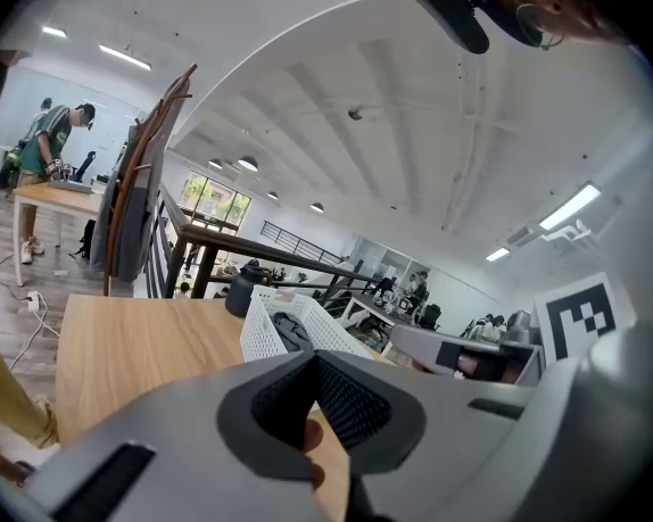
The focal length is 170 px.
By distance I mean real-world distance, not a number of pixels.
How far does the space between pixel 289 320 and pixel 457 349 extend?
44.7 centimetres

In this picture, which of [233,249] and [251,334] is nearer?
[251,334]

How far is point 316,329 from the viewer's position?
583 millimetres

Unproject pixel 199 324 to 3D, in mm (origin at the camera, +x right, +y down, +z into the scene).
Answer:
(-424, 213, 469)

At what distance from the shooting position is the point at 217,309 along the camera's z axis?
60.0 centimetres

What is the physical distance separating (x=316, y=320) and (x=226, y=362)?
0.328 m

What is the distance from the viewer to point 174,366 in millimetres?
285

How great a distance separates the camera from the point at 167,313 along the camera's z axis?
0.420 metres

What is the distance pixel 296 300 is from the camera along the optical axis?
616 mm

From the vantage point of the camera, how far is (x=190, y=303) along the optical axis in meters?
0.536

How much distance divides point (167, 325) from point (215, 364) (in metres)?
0.198

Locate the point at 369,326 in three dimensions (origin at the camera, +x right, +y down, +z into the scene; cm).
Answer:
(88.4, 134.5, 334.0)

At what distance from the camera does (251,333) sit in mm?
427

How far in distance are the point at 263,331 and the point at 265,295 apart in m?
0.182

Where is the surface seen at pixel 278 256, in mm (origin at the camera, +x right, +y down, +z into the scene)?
(-302, -30, 1049)

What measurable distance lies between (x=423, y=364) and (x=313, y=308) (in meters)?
0.542

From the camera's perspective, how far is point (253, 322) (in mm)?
437

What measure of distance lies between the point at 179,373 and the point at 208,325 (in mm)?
225

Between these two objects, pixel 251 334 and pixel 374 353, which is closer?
pixel 251 334

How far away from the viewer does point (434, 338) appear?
0.121 m
